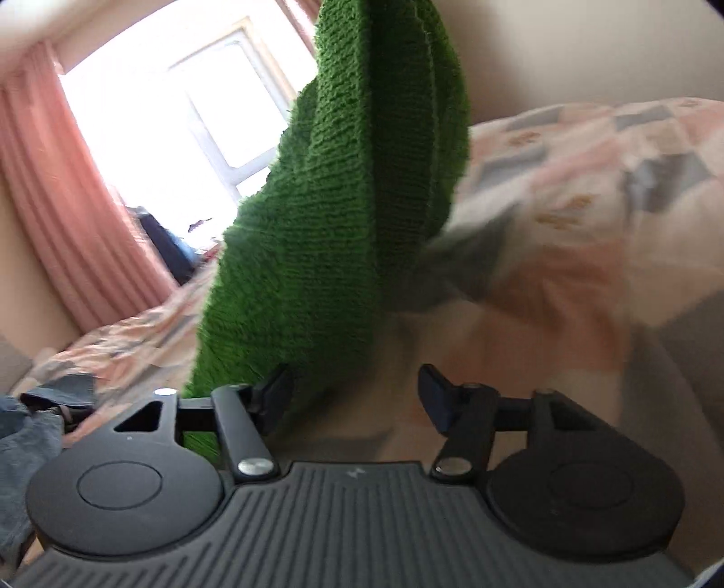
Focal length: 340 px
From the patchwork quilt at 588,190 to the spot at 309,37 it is 2.2 m.
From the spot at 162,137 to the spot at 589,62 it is 3.0 m.
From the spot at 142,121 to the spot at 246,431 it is 3.1 m.
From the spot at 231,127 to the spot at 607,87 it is 2.8 m.
